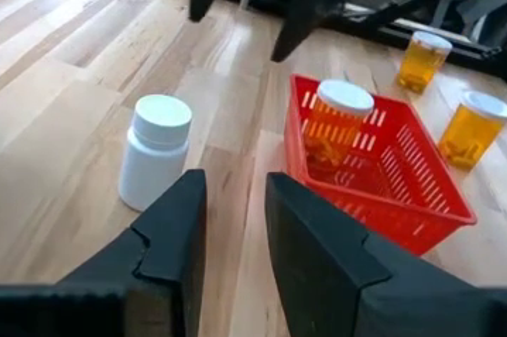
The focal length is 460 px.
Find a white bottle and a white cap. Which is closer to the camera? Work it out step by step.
White bottle: pixel (160, 126), depth ≈ 26.5 cm
White cap: pixel (339, 92), depth ≈ 36.1 cm
Depths: 26.5 < 36.1
Closer: white bottle
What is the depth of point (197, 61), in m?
0.513
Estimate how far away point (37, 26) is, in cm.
49.8
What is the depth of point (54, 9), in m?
0.548
